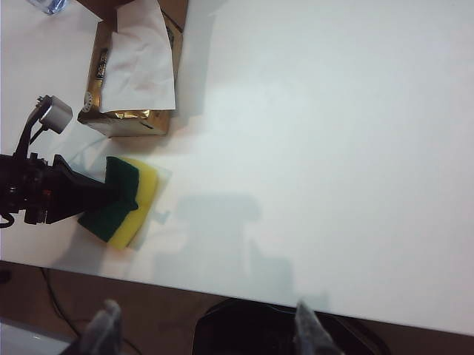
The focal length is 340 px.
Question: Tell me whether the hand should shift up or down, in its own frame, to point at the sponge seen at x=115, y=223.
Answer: Down

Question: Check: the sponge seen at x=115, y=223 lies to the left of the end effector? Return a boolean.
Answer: True

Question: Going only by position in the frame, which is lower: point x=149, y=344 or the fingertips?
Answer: Point x=149, y=344

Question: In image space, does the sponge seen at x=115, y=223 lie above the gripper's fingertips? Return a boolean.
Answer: True

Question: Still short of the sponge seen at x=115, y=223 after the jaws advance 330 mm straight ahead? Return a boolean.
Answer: False

